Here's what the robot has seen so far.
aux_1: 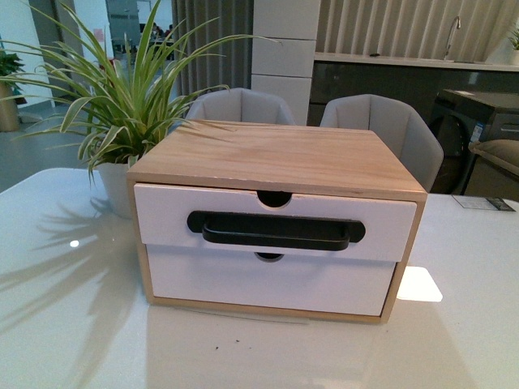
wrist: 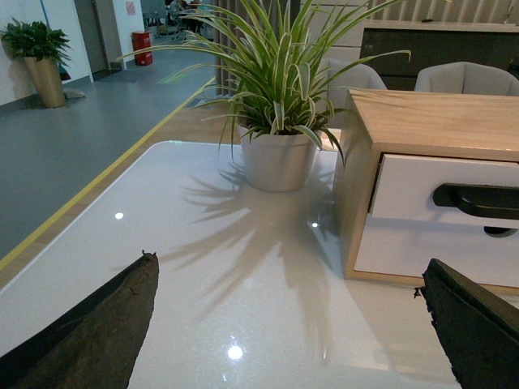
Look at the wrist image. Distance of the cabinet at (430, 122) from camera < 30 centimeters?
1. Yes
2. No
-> 2
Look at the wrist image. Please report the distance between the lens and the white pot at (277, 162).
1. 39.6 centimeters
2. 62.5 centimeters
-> 2
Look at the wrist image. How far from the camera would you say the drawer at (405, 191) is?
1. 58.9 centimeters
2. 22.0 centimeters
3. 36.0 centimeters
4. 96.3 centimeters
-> 3
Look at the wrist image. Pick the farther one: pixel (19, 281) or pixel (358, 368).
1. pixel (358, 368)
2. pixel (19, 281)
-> 2
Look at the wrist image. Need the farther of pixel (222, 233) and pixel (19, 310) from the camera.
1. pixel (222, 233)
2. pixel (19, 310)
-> 1
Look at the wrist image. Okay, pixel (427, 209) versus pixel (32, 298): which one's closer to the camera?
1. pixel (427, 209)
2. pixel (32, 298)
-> 1
